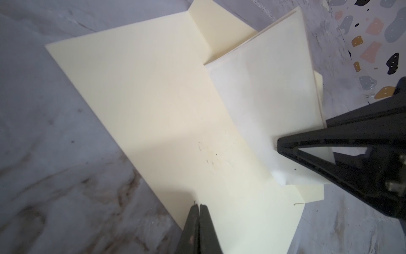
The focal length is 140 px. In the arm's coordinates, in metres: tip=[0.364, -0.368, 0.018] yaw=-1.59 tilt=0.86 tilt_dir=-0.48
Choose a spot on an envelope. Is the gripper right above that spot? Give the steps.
Envelope: at (143, 105)
Going straight down, the gripper lands at: (195, 214)
Error right in the image ≈ -0.041 m
Error up in the image ≈ 0.067 m
Image right, in the arm's axes = (cos(yaw), sin(yaw)) = (cos(-1.59), sin(-1.59)) = (-0.019, -1.000)
Image up, in the arm's axes = (-sin(yaw), cos(yaw)) = (1.000, -0.019)
Move = error right × image right + error up × image up = -0.041 × (-0.019, -1.000) + 0.067 × (1.000, -0.019) = (0.068, 0.040) m
Target = tip + move = (0.364, -0.368) + (0.068, 0.040) = (0.432, -0.328) m
Length of the move = √(0.068² + 0.040²) = 0.079 m
Lined up (within 0.02 m)? 0.079 ≥ 0.02, so no
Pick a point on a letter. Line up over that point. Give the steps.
Letter: at (263, 99)
Going straight down, the gripper lands at: (195, 214)
Error right in the image ≈ 0.046 m
Error up in the image ≈ 0.079 m
Image right, in the arm's axes = (cos(yaw), sin(yaw)) = (cos(-1.59), sin(-1.59)) = (-0.019, -1.000)
Image up, in the arm's axes = (-sin(yaw), cos(yaw)) = (1.000, -0.019)
Move = error right × image right + error up × image up = 0.046 × (-0.019, -1.000) + 0.079 × (1.000, -0.019) = (0.078, -0.048) m
Target = tip + move = (0.364, -0.368) + (0.078, -0.048) = (0.442, -0.416) m
Length of the move = √(0.078² + (-0.048)²) = 0.092 m
Lined up to begin with (within 0.02 m)? 0.092 ≥ 0.02, so no
